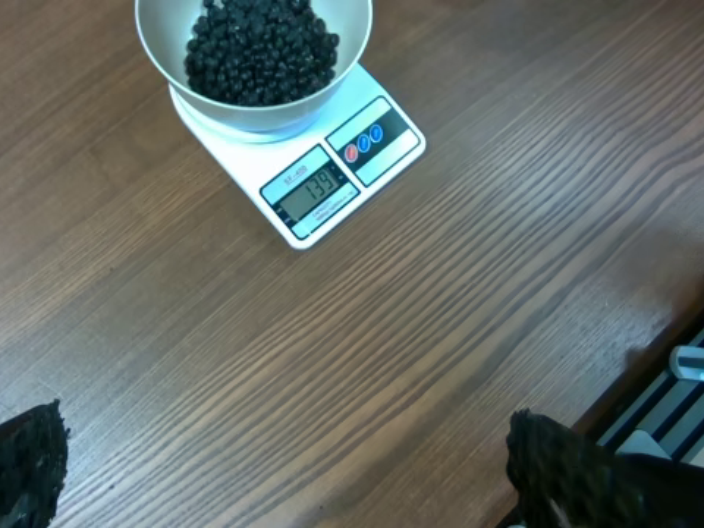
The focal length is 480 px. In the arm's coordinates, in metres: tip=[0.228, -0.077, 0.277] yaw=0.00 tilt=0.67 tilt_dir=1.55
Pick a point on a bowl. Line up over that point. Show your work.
Bowl: at (269, 118)
Going straight down, the gripper lands at: (291, 385)
Gap right in the image: about -0.017 m
Gap up in the image: about 0.186 m
Image right, in the arm's axes = (cos(yaw), sin(yaw)) = (cos(0.00), sin(0.00)) = (1.000, 0.000)
Image up, in the arm's axes = (-sin(yaw), cos(yaw)) = (0.000, 1.000)
Move = gap right * image right + gap up * image up = -0.017 * (1.000, 0.000) + 0.186 * (0.000, 1.000) = (-0.017, 0.186) m
Target = tip + move = (0.228, -0.077) + (-0.017, 0.186) = (0.211, 0.109) m
Distance to move = sqrt((-0.017)^2 + 0.186^2) = 0.187 m
Lined up before the move (within 0.02 m)? 0.187 >= 0.02, so no
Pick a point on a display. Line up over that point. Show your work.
Display: at (320, 184)
Going straight down, the gripper lands at: (291, 385)
Gap right in the image: about 0.023 m
Gap up in the image: about 0.163 m
Image right, in the arm's axes = (cos(yaw), sin(yaw)) = (cos(0.00), sin(0.00)) = (1.000, 0.000)
Image up, in the arm's axes = (-sin(yaw), cos(yaw)) = (0.000, 1.000)
Move = gap right * image right + gap up * image up = 0.023 * (1.000, 0.000) + 0.163 * (0.000, 1.000) = (0.023, 0.163) m
Target = tip + move = (0.228, -0.077) + (0.023, 0.163) = (0.251, 0.086) m
Distance to move = sqrt(0.023^2 + 0.163^2) = 0.165 m
Lined up before the move (within 0.02 m)? 0.165 >= 0.02, so no
